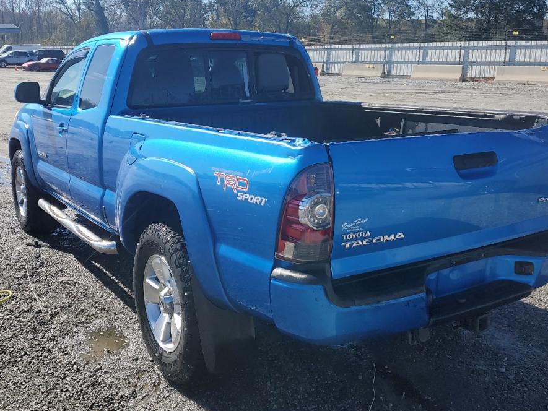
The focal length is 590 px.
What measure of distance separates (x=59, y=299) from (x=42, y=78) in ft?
114

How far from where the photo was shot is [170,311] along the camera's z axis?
3.54m

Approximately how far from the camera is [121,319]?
14.3 feet

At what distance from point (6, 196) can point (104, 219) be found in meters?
4.49

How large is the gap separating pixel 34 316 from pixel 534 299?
3805mm

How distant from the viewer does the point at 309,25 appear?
2944 inches

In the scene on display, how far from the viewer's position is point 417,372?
3632mm

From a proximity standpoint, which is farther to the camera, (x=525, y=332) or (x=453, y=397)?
(x=525, y=332)

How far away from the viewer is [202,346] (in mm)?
3223

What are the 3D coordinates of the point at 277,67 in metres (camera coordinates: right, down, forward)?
(0.03, -1.20, 5.09)

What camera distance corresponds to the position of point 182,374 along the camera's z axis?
333cm

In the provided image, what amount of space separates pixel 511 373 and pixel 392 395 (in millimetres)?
795

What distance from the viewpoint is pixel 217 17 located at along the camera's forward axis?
74.6m

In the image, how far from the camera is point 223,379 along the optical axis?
3.51 meters

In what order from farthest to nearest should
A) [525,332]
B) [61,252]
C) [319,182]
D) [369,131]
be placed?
[61,252] > [369,131] > [525,332] > [319,182]

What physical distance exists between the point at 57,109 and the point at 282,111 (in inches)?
76.6

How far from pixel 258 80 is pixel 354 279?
2.69 meters

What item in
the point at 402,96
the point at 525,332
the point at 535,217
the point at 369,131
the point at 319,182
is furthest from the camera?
the point at 402,96

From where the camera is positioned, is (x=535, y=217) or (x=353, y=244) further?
(x=535, y=217)

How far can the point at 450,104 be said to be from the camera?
1919 centimetres

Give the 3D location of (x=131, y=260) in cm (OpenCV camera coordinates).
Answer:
(-131, 50, 550)

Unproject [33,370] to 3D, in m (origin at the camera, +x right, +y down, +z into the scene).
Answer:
(-1.46, 1.00, 3.66)

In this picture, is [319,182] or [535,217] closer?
[319,182]
